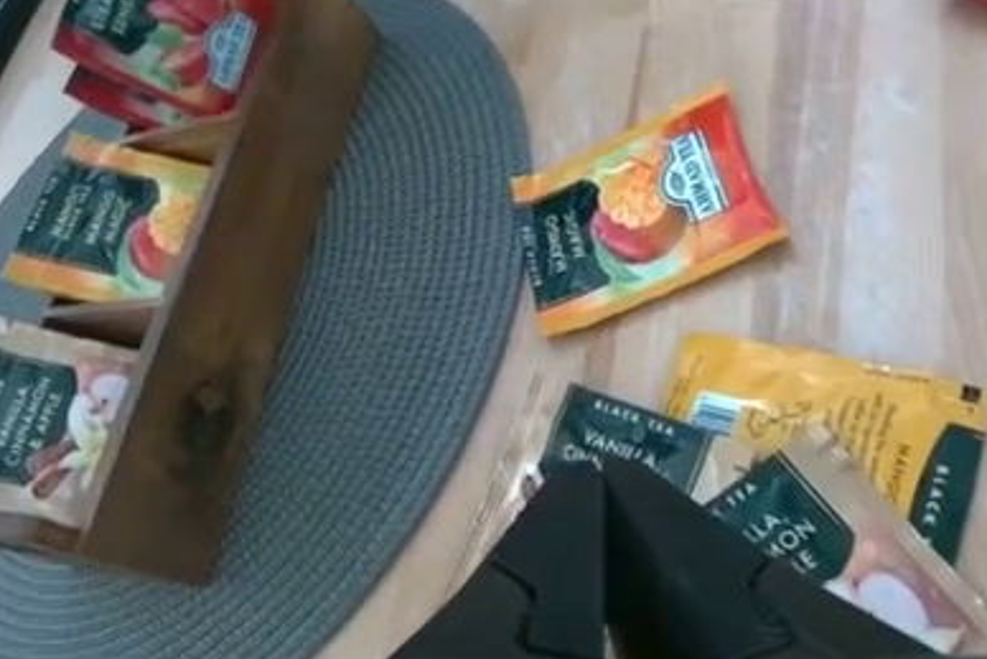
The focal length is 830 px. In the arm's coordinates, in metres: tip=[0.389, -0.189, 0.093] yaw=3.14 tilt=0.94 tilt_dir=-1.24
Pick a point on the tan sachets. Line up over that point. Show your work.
Tan sachets: at (810, 540)
Where the gripper would land: (735, 616)
Error right in the image ≈ 0.020 m
Error up in the image ≈ 0.012 m
Image right, in the arm's axes = (cos(yaw), sin(yaw)) = (cos(3.14), sin(3.14)) = (-1.000, 0.002)
Image up, in the arm's axes = (-sin(yaw), cos(yaw)) = (-0.002, -1.000)
Move = error right · image right + error up · image up = 0.020 · (-1.000, 0.002) + 0.012 · (-0.002, -1.000) = (-0.020, -0.012) m
Target = tip + move = (0.389, -0.189) + (-0.020, -0.012) = (0.369, -0.201) m
Distance to move = √((-0.020)² + (-0.012)²) = 0.023 m
Lined up to begin with (within 0.02 m)? 0.023 ≥ 0.02, so no
